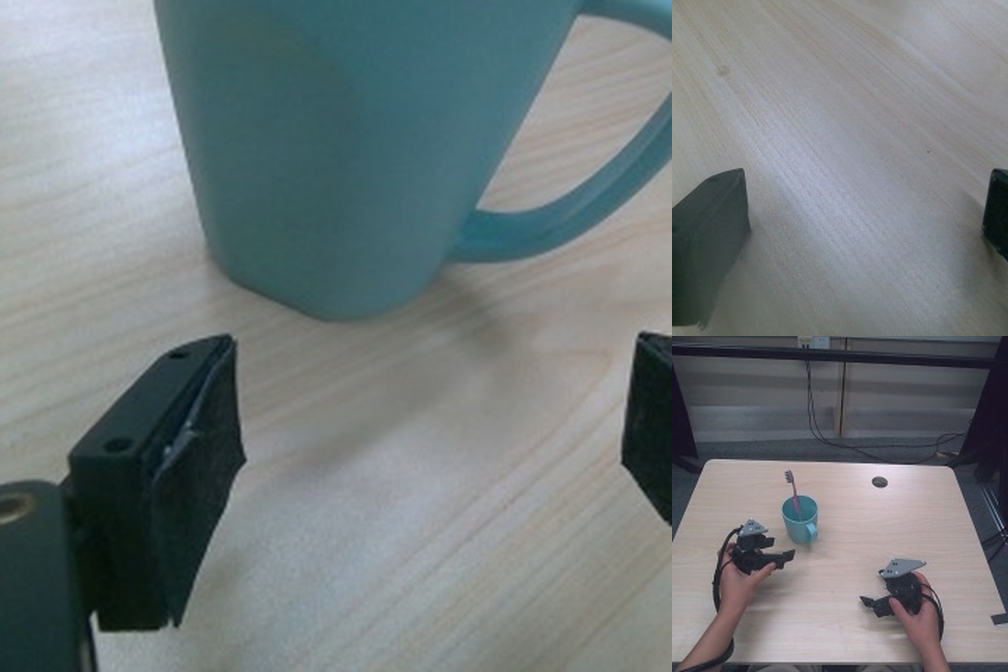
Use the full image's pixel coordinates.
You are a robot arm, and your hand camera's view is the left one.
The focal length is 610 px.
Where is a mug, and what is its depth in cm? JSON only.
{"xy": [368, 141], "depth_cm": 11.1}
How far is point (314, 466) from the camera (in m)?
0.140
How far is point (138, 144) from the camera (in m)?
0.190
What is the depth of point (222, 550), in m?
0.126
